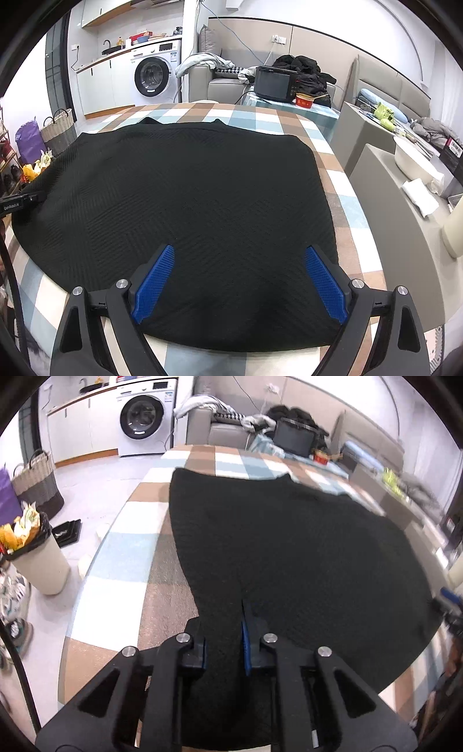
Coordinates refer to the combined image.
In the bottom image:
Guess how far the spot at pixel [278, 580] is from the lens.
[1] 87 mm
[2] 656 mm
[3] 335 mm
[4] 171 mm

4

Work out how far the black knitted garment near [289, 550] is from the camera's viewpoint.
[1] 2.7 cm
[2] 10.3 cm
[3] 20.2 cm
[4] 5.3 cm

3

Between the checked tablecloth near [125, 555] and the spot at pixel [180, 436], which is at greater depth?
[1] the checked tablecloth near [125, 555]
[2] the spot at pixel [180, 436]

2

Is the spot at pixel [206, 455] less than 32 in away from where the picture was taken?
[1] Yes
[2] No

1

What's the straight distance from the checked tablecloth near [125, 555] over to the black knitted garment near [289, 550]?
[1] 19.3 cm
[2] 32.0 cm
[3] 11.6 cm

1

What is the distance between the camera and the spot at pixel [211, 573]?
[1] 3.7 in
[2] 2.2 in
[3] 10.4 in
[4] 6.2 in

4

